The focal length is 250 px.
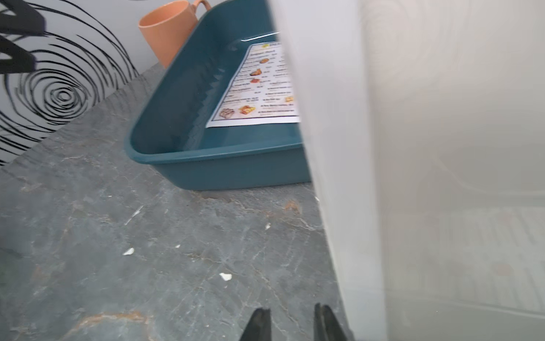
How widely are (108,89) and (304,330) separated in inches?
24.55

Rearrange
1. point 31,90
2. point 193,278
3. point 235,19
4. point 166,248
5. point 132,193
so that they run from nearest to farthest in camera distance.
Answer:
1. point 193,278
2. point 166,248
3. point 132,193
4. point 235,19
5. point 31,90

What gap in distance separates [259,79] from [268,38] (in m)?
0.119

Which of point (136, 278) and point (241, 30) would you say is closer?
point (136, 278)

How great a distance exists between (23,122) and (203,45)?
39.5 centimetres

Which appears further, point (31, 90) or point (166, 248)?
point (31, 90)

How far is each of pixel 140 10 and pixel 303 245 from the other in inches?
23.95

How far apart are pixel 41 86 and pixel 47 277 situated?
0.402 metres

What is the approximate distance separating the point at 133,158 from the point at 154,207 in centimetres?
7.8

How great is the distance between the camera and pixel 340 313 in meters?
0.169

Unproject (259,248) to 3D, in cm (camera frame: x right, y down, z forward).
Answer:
(-1.1, 6.6, 22.1)

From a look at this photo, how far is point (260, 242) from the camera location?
0.225 m

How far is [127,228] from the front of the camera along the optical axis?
28.5 centimetres

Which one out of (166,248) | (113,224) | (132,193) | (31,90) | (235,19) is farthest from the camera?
(31,90)

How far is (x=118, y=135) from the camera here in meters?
0.413

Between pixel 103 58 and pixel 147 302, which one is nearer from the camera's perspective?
pixel 147 302

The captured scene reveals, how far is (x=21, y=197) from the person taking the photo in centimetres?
38.4

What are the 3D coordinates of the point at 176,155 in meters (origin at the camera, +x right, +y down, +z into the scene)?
(-0.081, -0.012, 0.217)

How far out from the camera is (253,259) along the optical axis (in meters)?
0.217

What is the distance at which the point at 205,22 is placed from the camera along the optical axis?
422mm

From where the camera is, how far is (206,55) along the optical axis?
0.410 m

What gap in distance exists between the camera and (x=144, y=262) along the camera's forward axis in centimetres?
25.0

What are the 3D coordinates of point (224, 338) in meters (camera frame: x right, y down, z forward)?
(-0.035, 0.118, 0.185)
